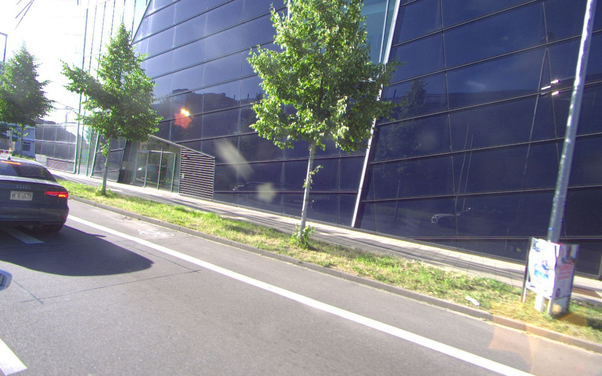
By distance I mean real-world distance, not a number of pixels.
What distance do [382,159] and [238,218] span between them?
18.7 feet

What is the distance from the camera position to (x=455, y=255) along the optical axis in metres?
9.27

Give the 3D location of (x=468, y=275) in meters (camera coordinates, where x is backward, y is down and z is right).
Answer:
(-7.09, 1.74, 3.82)

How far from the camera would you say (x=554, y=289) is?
500 centimetres

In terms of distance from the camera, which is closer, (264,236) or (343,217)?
(264,236)

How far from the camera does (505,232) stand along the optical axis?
367 inches

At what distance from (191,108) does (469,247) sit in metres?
14.9

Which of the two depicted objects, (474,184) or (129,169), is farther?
(129,169)

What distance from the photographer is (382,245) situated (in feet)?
30.8

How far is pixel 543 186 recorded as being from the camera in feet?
29.1

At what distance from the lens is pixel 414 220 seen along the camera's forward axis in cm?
1069

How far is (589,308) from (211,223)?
9323 millimetres

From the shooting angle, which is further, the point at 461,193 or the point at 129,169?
the point at 129,169

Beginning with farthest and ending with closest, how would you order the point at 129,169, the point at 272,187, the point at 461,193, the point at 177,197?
the point at 129,169
the point at 177,197
the point at 272,187
the point at 461,193

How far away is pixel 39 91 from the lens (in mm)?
17592

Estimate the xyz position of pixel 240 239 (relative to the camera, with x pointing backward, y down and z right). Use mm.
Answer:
(-7929, 1061, -1595)

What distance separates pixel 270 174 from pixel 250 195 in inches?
59.1

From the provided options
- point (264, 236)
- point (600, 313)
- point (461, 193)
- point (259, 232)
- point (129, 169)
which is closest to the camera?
point (600, 313)

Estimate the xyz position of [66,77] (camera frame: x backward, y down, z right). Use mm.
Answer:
(-11393, -4230, -8690)

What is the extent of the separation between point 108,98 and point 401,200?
38.1ft

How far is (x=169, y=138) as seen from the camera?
18.0 meters

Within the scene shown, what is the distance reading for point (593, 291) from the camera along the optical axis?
6852 mm

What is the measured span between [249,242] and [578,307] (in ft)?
22.4
